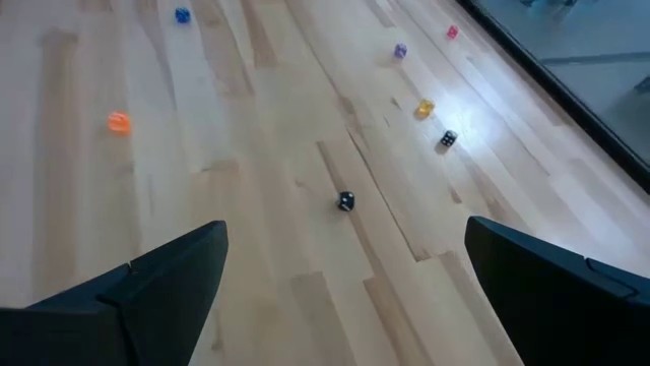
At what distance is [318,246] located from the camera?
29.3cm

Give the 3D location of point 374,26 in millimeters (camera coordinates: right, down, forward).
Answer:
(82, -246, 525)

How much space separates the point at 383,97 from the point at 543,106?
0.26 metres

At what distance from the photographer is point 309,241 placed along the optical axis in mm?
293

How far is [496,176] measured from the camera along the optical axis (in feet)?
1.27

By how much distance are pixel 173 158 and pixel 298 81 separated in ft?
0.59

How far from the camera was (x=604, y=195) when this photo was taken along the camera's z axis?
40.5 cm

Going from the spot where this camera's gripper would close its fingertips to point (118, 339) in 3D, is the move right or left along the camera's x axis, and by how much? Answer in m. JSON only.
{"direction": "left", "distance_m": 0.047}

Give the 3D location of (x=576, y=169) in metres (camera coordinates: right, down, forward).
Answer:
(0.329, -0.015, 0.424)

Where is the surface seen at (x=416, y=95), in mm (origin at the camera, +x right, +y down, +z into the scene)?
(127, -116, 446)

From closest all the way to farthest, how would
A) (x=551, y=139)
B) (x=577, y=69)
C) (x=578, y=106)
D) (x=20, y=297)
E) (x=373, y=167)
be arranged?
(x=20, y=297) < (x=373, y=167) < (x=551, y=139) < (x=578, y=106) < (x=577, y=69)

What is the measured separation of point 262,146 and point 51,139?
192mm

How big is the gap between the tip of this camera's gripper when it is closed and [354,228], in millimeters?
204

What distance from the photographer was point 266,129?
358 mm

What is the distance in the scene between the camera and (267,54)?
1.416 ft

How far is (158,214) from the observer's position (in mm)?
281

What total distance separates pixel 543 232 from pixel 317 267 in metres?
0.25

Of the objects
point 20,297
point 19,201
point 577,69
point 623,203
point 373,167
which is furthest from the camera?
point 577,69

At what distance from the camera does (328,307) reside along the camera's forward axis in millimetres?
264

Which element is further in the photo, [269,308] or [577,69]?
[577,69]

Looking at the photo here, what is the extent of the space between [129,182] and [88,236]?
0.06 m

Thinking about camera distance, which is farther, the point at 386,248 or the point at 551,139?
the point at 551,139

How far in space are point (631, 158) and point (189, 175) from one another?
551mm

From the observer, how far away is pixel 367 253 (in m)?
0.30

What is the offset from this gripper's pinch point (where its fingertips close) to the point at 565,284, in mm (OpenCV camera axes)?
(41, 3, -40)

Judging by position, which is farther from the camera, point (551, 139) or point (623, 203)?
point (551, 139)

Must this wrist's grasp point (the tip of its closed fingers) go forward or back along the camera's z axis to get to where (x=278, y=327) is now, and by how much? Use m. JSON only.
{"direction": "forward", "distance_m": 0.139}
